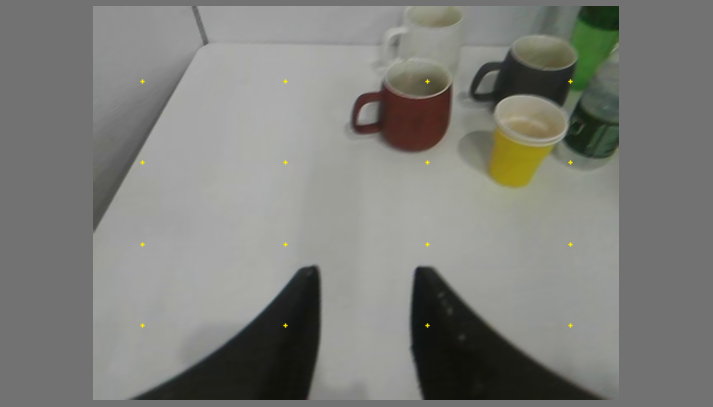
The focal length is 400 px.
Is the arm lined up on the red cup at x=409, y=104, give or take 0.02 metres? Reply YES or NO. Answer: NO
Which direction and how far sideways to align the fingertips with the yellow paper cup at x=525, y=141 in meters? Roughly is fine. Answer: right 0.16
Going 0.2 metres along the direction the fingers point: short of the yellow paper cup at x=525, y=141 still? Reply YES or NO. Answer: YES
